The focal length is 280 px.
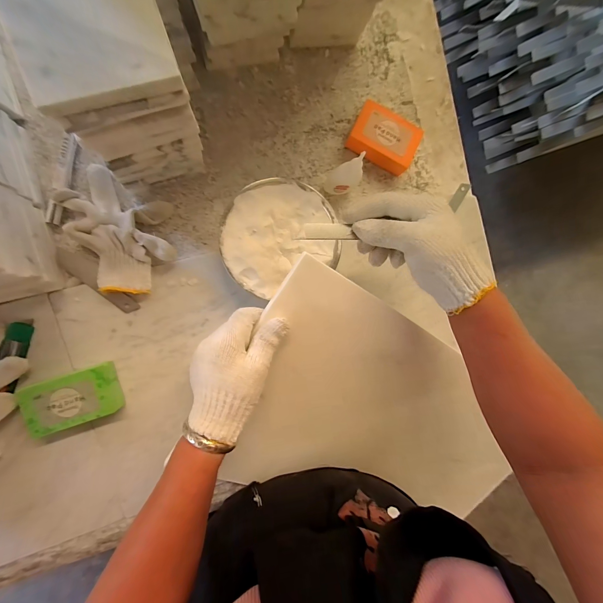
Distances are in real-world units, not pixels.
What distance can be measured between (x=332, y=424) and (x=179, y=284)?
0.29 m

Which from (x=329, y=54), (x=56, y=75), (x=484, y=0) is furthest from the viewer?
(x=484, y=0)

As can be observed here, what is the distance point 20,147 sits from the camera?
0.33m

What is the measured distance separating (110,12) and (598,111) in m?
1.39

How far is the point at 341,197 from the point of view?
41.6cm

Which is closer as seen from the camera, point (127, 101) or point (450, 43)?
point (127, 101)

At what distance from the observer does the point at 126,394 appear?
14.46 inches

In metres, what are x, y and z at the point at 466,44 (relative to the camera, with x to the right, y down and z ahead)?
(0.669, -1.046, 1.163)

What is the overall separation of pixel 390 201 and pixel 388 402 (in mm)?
276

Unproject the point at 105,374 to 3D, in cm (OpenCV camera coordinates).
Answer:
(-23.6, 8.8, 33.8)

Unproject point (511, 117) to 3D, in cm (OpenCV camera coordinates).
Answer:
(89.9, -79.0, 123.6)

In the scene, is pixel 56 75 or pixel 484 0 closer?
pixel 56 75

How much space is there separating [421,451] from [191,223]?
491 mm

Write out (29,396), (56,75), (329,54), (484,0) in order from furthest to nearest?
(484,0) > (329,54) > (29,396) > (56,75)

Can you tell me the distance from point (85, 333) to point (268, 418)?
10.06 inches

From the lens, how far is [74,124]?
220 mm

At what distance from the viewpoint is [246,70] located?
1.271ft

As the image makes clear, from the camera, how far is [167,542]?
0.787 ft

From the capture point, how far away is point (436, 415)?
43.2 cm

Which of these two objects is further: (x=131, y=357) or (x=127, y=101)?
(x=131, y=357)

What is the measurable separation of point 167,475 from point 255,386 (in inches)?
4.52

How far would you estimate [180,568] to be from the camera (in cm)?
24.5

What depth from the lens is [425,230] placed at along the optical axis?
0.859 ft
